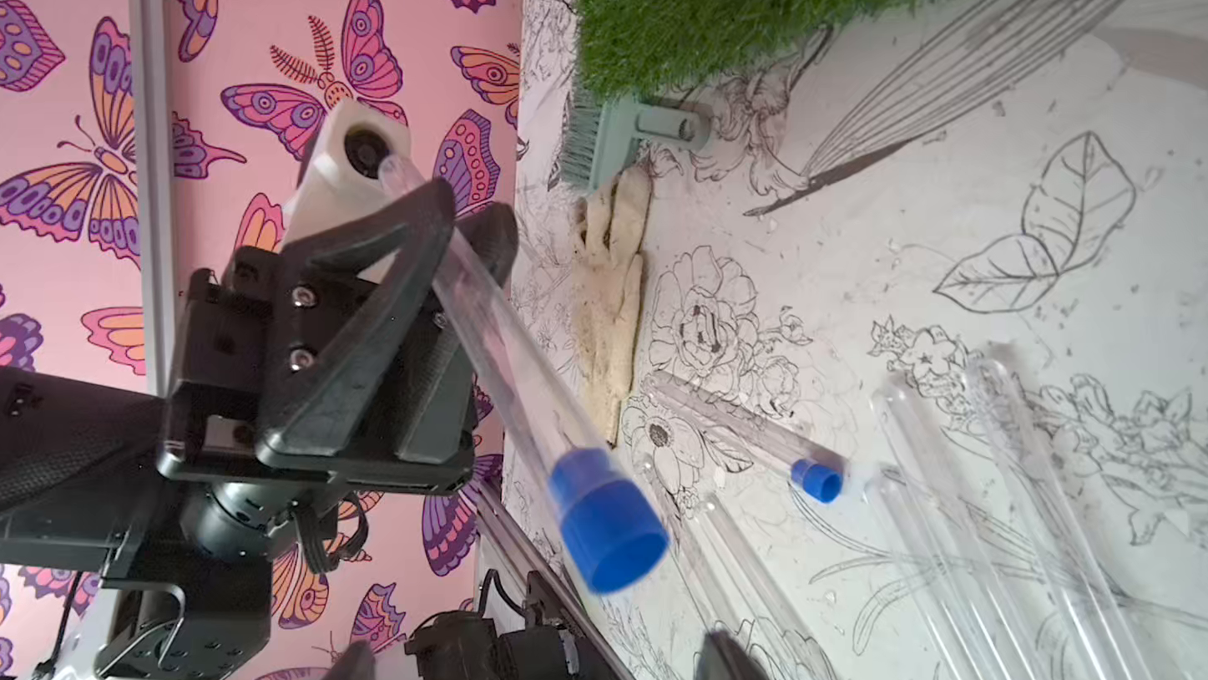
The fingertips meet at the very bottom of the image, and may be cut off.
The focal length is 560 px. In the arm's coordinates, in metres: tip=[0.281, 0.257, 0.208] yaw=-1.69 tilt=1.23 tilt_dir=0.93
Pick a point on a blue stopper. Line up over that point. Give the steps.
Blue stopper: at (607, 527)
Where the gripper would land: (1156, 544)
Offset right in the image ≈ 0.011 m (measured parallel to the ground, though from here the point appears left of the landing spot)
Offset up in the image ≈ 0.025 m
Image right, in the arm's axes = (cos(yaw), sin(yaw)) = (cos(-1.69), sin(-1.69)) = (-0.119, -0.993)
Image up, in the arm's axes = (-sin(yaw), cos(yaw)) = (0.993, -0.119)
Move = offset right × image right + offset up × image up = 0.011 × (-0.119, -0.993) + 0.025 × (0.993, -0.119) = (0.024, -0.014) m
Goal = tip + move = (0.281, 0.257) + (0.024, -0.014) = (0.305, 0.243) m
Length of the move = √(0.024² + (-0.014)²) = 0.028 m
Lined up already (within 0.02 m)? 0.028 ≥ 0.02, so no
